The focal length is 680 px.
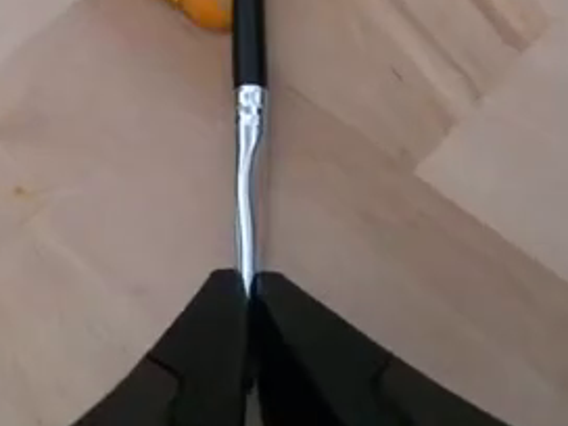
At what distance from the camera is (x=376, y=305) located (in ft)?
0.327

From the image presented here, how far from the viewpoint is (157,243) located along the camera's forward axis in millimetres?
104

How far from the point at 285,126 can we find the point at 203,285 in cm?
2.9

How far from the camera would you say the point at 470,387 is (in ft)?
0.314

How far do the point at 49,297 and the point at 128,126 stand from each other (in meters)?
0.031

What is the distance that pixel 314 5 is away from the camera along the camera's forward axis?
0.118m

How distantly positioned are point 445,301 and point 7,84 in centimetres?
8.1

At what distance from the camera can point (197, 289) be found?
3.97 inches

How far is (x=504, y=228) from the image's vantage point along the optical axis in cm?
10.3

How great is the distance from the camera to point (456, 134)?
0.356ft

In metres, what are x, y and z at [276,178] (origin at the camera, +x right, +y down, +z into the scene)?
(-0.002, -0.005, 0.107)

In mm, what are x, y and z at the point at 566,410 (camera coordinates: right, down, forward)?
(36, 26, 95)

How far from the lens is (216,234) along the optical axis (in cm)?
10.4

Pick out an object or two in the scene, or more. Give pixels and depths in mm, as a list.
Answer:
- silver ferrule (245,237): 104 mm
